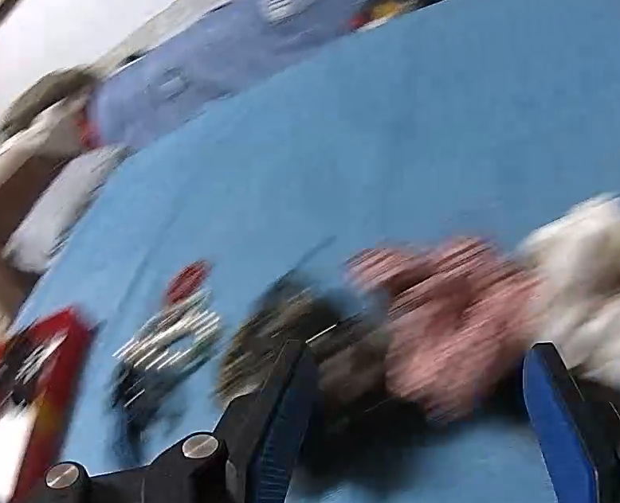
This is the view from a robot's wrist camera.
What's the z-distance of the point at [618, 395] from the camera?
1) 6 cm
2) 3 cm
3) 14 cm
4) 31 cm
3) 14 cm

Which sits closer to the camera, the point at [580, 394] or the point at [298, 306], in this frame?
1) the point at [580, 394]
2) the point at [298, 306]
1) the point at [580, 394]

Quick one: the point at [583, 222] nearer the lens than the point at [211, 239]?
1) No
2) Yes
2) Yes

